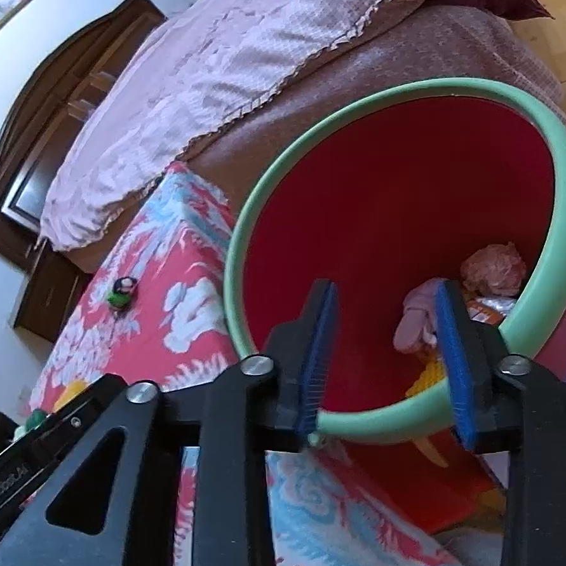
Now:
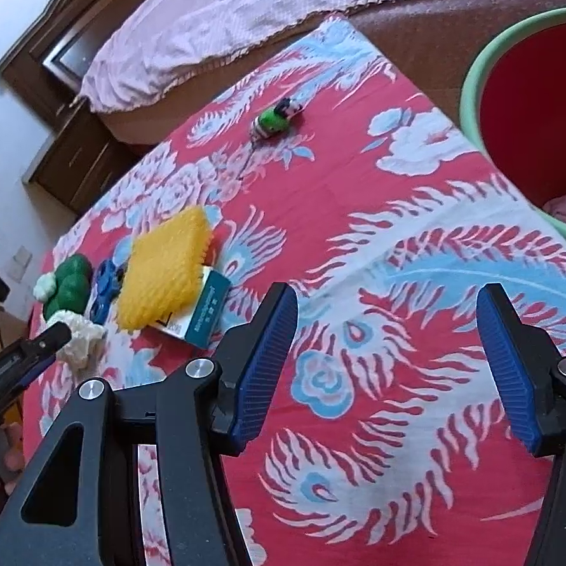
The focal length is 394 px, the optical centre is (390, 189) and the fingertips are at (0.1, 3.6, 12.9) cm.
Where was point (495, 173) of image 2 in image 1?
[216, 352]
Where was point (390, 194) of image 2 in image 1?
[167, 370]
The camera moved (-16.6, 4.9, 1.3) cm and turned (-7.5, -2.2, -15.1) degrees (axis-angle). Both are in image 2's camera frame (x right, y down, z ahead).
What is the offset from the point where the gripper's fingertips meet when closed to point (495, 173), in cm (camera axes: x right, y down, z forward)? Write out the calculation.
Match in image 1: (216, 352)
Lens distortion: too large to triangulate
Depth ≈ 20.1 cm
Right of the camera ≈ 5.5 cm
Down from the camera ≈ -0.9 cm
From the fingertips = (right, down, depth) − fingertips = (5.5, -0.9, 20.1) − (0.1, 3.6, 12.9) = (5.4, -4.5, 7.2) cm
Would the fingertips close on that exact spot? no
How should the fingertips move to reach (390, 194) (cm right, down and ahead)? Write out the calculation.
Match in image 1: (167, 370)
Lens distortion: too large to triangulate
Depth ≈ 22.2 cm
Right of the camera = (x − centre x) × depth ÷ focal length = (390 − 390) × 22.2 ÷ 394 = 0.0 cm
Down from the camera = (y − centre y) × depth ÷ focal length = (194 − 189) × 22.2 ÷ 394 = 0.3 cm
From the fingertips = (right, down, depth) − fingertips = (0.0, 0.3, 22.2) − (0.1, 3.6, 12.9) = (-0.1, -3.3, 9.3) cm
Would the fingertips close on that exact spot? no
